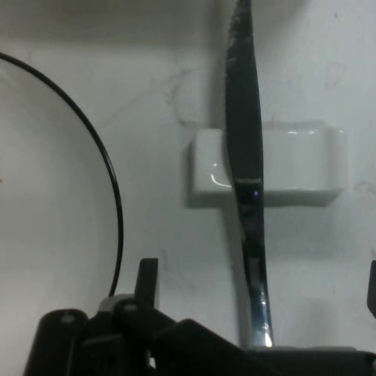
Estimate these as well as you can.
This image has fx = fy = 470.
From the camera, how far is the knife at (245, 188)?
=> approximately 217 mm
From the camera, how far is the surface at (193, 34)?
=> approximately 244 mm
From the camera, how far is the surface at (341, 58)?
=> approximately 241 mm
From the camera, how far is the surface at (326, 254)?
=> approximately 227 mm
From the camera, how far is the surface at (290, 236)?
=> approximately 229 mm
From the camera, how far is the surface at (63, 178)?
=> approximately 230 mm
